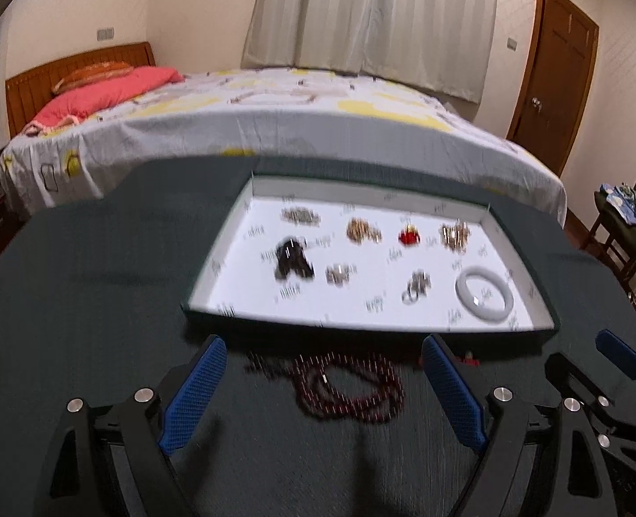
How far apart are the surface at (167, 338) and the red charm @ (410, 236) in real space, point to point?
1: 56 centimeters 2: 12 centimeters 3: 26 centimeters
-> 3: 26 centimeters
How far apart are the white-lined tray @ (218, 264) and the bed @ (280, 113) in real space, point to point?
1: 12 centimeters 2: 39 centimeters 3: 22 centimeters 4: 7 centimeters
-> 2: 39 centimeters
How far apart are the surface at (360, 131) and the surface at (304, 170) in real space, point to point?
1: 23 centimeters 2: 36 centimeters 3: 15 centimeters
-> 3: 15 centimeters
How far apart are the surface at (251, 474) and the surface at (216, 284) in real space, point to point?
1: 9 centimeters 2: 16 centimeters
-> 2: 16 centimeters
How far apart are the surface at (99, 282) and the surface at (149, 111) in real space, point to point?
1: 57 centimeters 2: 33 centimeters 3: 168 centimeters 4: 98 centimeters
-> 1: 57 centimeters
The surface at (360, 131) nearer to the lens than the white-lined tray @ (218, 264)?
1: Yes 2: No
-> 2: No
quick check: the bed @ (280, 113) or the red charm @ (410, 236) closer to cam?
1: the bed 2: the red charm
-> 2: the red charm
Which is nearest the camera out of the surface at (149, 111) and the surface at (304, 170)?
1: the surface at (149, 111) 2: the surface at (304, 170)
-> 2: the surface at (304, 170)
